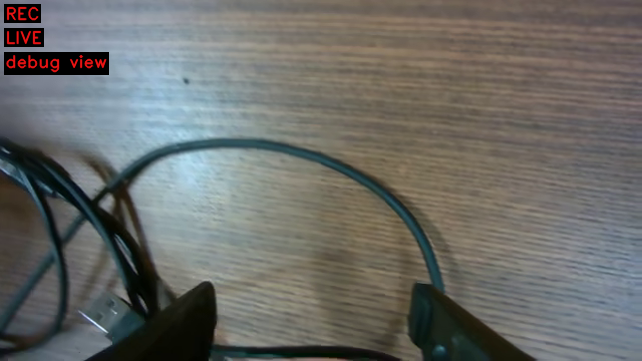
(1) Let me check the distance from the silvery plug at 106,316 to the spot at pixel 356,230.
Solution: 11.3 centimetres
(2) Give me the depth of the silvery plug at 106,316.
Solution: 13.8 centimetres
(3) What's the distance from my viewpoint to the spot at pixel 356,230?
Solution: 13.1 centimetres
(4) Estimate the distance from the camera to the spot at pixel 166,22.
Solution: 14.7 centimetres
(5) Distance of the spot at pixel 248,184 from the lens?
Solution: 14.0 centimetres
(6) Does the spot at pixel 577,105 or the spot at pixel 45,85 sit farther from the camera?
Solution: the spot at pixel 45,85
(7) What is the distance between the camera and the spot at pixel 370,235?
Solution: 13.0 centimetres
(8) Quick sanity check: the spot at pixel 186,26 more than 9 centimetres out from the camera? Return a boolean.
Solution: true
